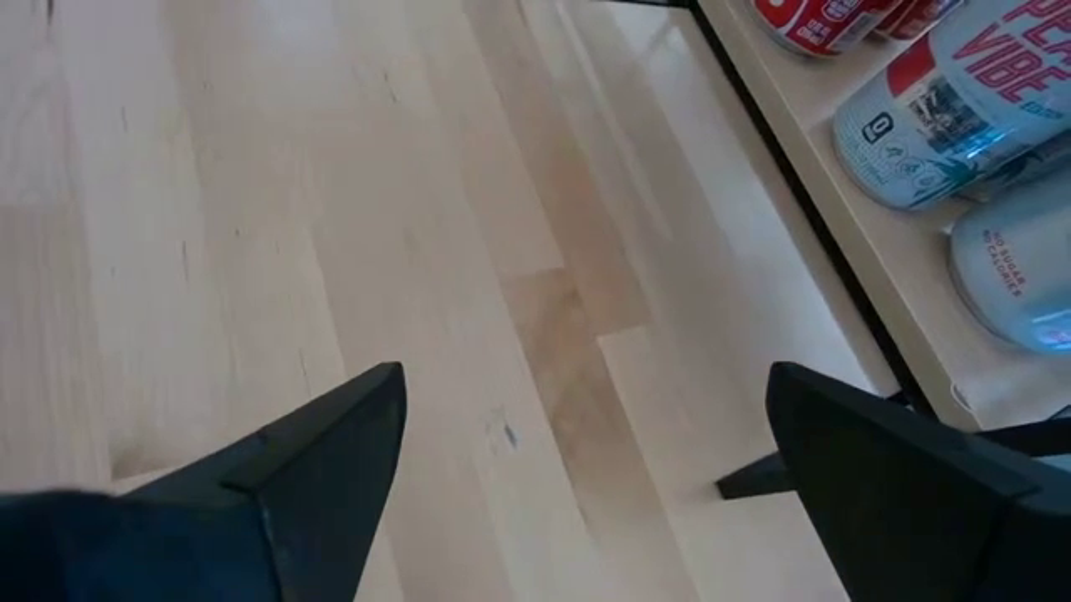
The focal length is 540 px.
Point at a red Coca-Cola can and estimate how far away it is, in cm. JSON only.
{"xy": [815, 25], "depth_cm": 23.1}
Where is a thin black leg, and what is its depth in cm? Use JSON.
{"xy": [760, 479], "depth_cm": 29.1}
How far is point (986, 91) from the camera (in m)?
0.180
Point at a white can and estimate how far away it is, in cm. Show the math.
Location: (964, 102)
Endpoints: (928, 33), (1002, 162)
Span in the image = sqrt((1002 - 928)^2 + (162 - 33)^2) = 149 px
Actual span: about 5.5 cm
Distance = focal length * actual span / span in the image = 540 * 5.5 / 149 = 19.9 cm
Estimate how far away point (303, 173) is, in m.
0.296
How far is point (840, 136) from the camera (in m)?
0.223
